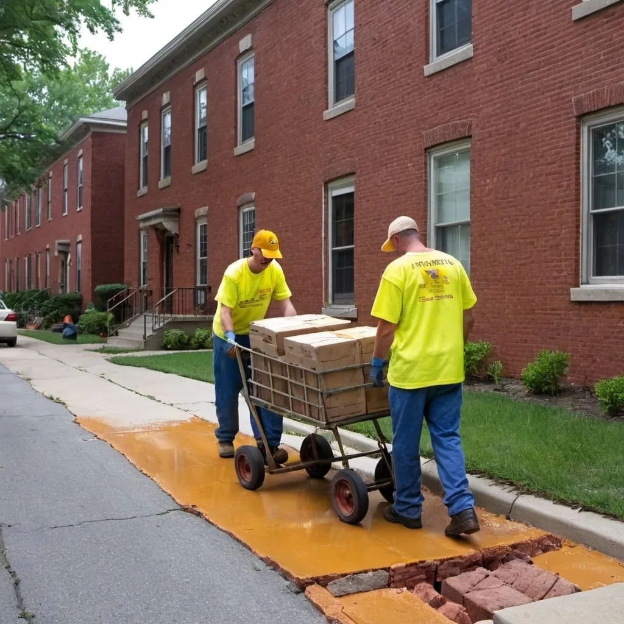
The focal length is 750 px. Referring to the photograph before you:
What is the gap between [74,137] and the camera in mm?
31453

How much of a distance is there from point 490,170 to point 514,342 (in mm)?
2482

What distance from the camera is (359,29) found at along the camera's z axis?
1368 cm

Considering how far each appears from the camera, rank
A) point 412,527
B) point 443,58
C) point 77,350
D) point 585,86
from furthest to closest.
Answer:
point 77,350
point 443,58
point 585,86
point 412,527

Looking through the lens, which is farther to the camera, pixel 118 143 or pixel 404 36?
pixel 118 143

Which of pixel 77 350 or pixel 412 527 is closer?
pixel 412 527

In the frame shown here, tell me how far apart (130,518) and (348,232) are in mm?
9875

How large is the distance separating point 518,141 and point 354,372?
6.33m

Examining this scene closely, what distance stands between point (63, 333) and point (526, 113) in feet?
56.0

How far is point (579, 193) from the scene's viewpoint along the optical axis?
9.43 m

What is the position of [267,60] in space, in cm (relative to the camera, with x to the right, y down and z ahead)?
(-103, -577, 1712)

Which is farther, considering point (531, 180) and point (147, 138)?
point (147, 138)

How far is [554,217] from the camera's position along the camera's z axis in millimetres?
9695

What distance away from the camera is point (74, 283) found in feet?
107

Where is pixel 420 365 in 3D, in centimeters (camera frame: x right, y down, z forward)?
(69, 34, 475)

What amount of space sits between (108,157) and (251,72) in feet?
44.6

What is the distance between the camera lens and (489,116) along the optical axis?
1077cm

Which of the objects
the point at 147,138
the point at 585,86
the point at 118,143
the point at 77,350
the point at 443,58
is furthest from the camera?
the point at 118,143

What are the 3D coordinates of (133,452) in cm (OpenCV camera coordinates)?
(-174, 137, 730)

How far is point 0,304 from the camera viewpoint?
70.6 ft

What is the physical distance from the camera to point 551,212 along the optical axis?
973 centimetres

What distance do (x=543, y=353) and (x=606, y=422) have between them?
207cm

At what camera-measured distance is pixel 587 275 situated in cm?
945
